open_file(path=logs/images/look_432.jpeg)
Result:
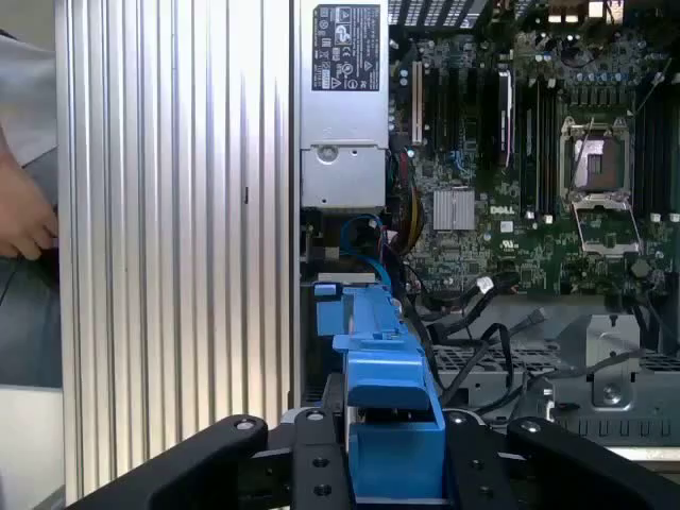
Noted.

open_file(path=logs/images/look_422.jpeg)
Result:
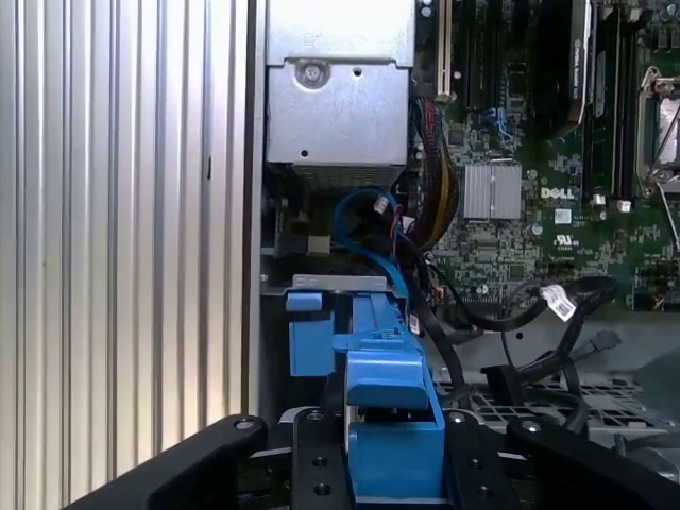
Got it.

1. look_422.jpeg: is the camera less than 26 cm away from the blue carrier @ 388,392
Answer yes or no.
Yes
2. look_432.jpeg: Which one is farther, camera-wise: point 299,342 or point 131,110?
Point 131,110
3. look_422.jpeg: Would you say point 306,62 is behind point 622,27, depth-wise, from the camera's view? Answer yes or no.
No
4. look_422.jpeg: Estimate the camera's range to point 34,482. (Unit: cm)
Approx. 36.1 cm
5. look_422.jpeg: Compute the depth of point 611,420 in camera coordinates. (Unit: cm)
Approx. 26.7 cm
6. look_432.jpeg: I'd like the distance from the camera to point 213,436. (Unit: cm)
Approx. 10.1 cm
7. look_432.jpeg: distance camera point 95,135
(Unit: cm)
Approx. 47.9 cm
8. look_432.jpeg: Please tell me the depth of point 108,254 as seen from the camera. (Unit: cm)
Approx. 48.8 cm
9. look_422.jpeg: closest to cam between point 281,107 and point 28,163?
Point 281,107
